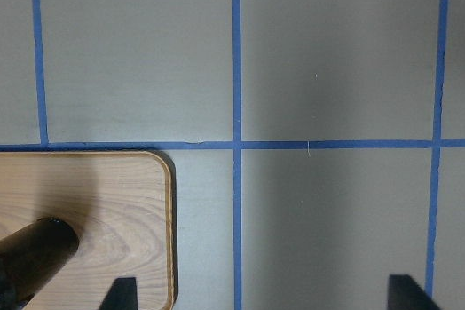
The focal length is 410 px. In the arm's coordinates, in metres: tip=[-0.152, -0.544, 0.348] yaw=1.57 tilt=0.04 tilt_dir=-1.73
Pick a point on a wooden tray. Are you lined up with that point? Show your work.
Wooden tray: at (114, 194)
Going straight down, the gripper lands at: (250, 156)
Offset right in the image ≈ -0.172 m
Offset up in the image ≈ -0.048 m
Image right, in the arm's axes = (cos(yaw), sin(yaw)) = (cos(1.57), sin(1.57)) = (0.001, 1.000)
Image up, in the arm's axes = (-sin(yaw), cos(yaw)) = (-1.000, 0.001)
Move = offset right × image right + offset up × image up = -0.172 × (0.001, 1.000) + (-0.048) × (-1.000, 0.001) = (0.048, -0.172) m
Goal = tip + move = (-0.152, -0.544) + (0.048, -0.172) = (-0.104, -0.716) m
Length of the move = √(0.048² + (-0.172)²) = 0.179 m
Lined up (within 0.02 m)? 0.179 ≥ 0.02, so no
